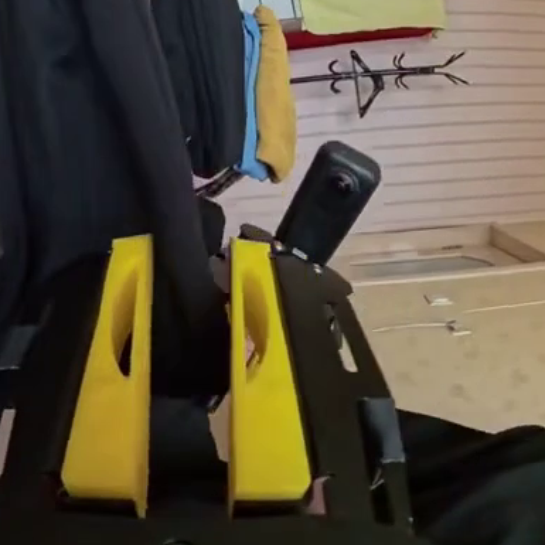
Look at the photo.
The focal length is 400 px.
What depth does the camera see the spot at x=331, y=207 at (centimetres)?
24.4cm
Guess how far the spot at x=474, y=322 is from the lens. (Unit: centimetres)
161.5cm
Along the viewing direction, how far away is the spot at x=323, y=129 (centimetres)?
279.8cm
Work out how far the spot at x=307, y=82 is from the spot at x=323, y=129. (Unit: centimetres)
35.6cm
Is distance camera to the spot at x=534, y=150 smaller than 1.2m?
no
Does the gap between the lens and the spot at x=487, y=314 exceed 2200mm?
no
